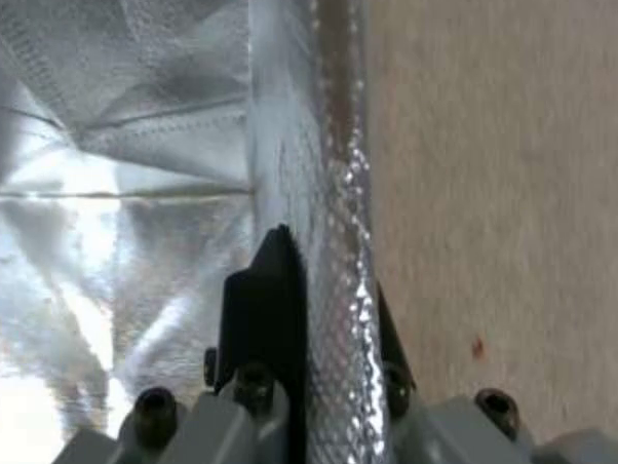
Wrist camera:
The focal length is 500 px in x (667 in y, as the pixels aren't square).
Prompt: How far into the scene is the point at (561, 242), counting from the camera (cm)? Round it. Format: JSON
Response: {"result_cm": 46}

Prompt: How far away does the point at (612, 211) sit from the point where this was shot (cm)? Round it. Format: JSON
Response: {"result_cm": 49}

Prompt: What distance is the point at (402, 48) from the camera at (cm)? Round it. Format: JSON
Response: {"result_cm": 48}

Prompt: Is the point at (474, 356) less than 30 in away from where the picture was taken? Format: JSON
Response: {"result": true}

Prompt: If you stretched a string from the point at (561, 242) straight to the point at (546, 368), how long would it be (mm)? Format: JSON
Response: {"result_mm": 87}

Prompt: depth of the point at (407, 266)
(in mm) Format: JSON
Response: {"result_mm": 411}

